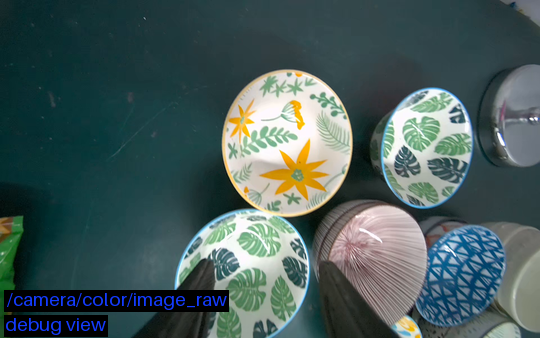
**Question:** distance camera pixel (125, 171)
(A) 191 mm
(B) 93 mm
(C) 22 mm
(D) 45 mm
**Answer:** (A)

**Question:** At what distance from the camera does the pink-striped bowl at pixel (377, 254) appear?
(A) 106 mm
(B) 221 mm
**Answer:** (B)

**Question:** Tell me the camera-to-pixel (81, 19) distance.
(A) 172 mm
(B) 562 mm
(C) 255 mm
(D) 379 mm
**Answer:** (A)

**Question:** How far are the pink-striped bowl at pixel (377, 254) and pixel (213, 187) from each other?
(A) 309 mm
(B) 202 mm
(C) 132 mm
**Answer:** (B)

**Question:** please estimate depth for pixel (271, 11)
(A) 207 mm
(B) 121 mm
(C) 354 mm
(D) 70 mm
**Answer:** (A)

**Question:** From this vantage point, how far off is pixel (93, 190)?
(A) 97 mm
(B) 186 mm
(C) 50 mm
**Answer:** (B)

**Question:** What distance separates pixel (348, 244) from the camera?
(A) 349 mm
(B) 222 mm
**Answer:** (B)

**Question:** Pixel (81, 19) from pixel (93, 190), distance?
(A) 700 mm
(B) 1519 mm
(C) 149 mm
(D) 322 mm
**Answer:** (C)

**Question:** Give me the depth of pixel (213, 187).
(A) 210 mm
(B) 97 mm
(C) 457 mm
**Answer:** (A)

